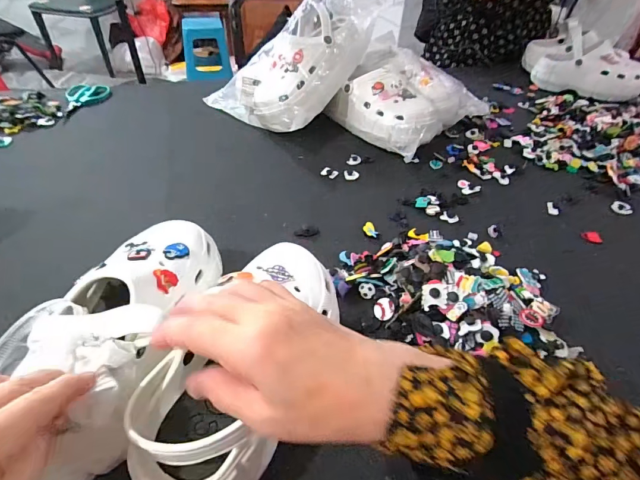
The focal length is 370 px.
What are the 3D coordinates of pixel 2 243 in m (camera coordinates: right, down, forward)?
(-0.414, 0.004, 0.480)

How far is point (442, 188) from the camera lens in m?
0.637

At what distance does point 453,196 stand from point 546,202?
0.158 metres

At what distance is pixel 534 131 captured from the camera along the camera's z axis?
825 mm

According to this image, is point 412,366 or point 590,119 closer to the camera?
point 412,366

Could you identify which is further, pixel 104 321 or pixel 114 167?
pixel 114 167

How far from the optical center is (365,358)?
200mm

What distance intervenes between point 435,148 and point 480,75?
64.6cm

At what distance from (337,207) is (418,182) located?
0.163 meters

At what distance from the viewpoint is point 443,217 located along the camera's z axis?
1.885ft

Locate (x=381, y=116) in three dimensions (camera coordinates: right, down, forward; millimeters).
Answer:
(115, -230, 682)

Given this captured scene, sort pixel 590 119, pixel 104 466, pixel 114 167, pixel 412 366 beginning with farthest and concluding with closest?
pixel 590 119, pixel 114 167, pixel 104 466, pixel 412 366

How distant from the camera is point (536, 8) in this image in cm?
105.7

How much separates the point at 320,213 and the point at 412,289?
19.9 cm

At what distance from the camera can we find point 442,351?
23.4 cm

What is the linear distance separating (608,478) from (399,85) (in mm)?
659

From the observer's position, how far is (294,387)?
181 millimetres

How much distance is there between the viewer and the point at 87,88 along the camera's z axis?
0.821 m

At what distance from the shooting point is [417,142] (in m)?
0.674

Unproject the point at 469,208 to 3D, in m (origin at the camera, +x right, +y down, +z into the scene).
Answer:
(0.244, -0.052, 0.600)

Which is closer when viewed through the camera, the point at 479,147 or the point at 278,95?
the point at 278,95

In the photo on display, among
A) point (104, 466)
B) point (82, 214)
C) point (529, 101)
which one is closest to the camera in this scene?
point (104, 466)

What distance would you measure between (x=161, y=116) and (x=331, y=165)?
1.254ft
